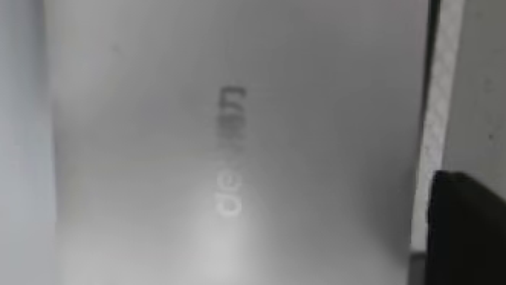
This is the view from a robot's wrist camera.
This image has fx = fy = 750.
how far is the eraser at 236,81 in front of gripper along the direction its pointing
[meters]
0.014m
